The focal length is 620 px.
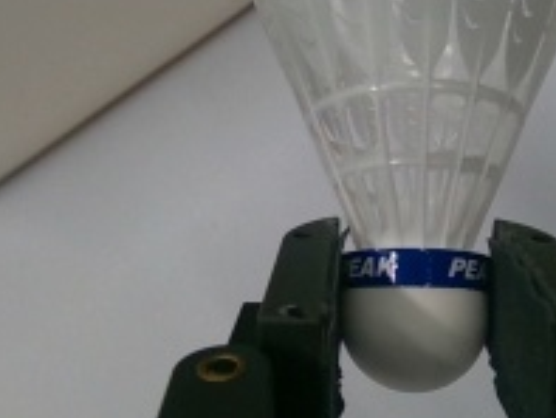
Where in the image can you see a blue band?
(416, 269)

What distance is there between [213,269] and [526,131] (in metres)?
0.149

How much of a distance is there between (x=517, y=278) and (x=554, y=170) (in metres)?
0.179

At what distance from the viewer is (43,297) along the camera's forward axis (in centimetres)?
30.3

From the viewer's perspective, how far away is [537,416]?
0.240 feet

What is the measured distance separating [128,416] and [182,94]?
17.9 cm

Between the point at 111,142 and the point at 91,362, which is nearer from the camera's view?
the point at 91,362

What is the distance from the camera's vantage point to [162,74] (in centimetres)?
36.9

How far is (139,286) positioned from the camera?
286 millimetres

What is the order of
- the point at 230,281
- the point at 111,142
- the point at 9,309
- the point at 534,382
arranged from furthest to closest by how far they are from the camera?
the point at 111,142 > the point at 9,309 > the point at 230,281 > the point at 534,382

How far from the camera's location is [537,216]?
23.1cm

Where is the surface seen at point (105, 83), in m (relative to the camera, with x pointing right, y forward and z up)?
(-0.092, 0.349, 0.068)

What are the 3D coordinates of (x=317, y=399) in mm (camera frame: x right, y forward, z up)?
(5, 73, -23)

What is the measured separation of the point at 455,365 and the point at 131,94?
0.313m

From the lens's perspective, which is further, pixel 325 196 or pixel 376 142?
pixel 325 196

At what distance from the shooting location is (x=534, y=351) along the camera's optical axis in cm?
7.3

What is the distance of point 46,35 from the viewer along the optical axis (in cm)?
31.8

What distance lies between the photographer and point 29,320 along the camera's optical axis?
298 mm
